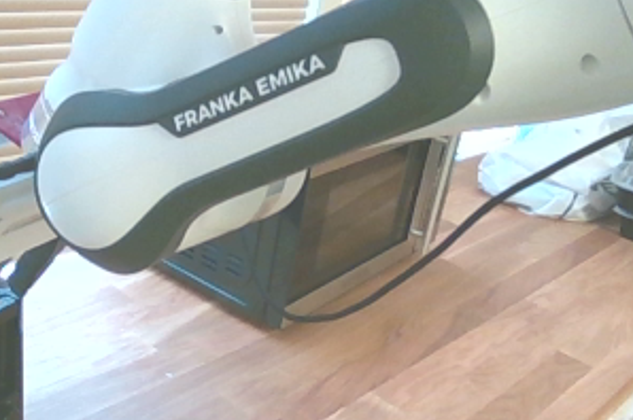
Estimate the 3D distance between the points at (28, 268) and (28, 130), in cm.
17.4
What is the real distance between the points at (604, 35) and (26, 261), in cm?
51.0
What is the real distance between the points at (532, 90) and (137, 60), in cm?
24.4
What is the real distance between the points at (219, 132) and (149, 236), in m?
0.07
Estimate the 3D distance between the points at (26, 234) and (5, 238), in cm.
2.3
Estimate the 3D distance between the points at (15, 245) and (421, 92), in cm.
35.6
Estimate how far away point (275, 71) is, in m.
0.38
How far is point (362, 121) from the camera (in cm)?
36.8
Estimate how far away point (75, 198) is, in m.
0.43
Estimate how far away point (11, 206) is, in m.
0.55
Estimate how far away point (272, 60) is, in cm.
38.0
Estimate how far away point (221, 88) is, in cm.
39.3
